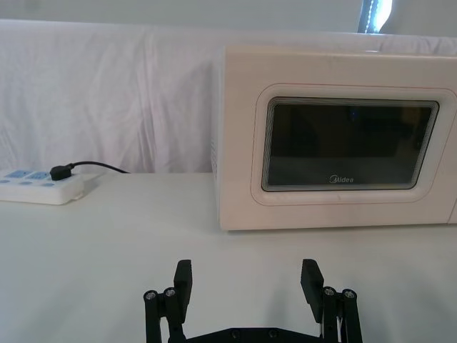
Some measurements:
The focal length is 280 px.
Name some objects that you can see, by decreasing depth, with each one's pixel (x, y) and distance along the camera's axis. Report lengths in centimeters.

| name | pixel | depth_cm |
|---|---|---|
| black power plug | [58, 173] | 49.9 |
| white power strip | [19, 185] | 47.8 |
| white microwave oven | [300, 138] | 35.8 |

